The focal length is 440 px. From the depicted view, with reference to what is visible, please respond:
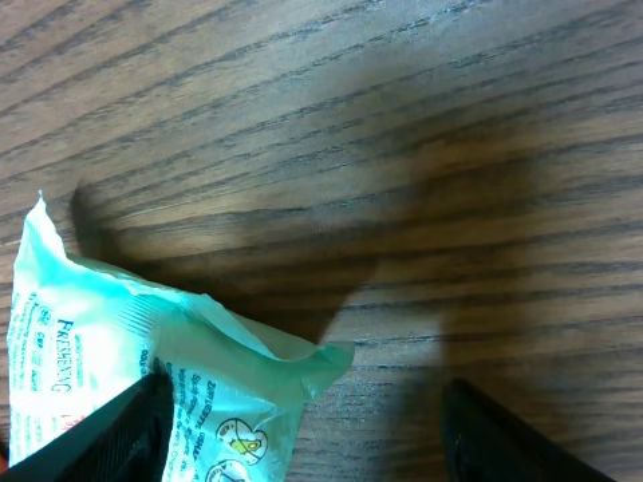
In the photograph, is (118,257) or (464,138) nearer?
(464,138)

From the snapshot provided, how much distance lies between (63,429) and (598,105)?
0.134 m

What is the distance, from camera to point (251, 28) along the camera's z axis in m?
0.092

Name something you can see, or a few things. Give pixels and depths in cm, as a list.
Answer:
- teal packet (85, 336): 9.1 cm

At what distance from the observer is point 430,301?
4.03 inches

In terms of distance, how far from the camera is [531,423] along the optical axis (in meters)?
0.106

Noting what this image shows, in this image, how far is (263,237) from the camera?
10.5cm

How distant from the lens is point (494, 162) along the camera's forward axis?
0.091m

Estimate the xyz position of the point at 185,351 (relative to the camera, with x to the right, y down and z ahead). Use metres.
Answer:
(-0.028, 0.023, 0.088)

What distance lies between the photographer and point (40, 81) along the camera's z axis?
4.12 inches

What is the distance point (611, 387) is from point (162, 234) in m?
0.113

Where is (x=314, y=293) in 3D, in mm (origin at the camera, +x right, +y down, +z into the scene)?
(-2, 13, 107)

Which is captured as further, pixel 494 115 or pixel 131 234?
pixel 131 234

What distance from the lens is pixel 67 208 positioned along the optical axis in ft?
0.371

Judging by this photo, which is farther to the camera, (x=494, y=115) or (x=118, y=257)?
(x=118, y=257)

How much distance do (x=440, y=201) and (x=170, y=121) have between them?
0.213ft

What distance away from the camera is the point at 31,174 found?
0.113 m

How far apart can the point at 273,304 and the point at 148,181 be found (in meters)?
0.044
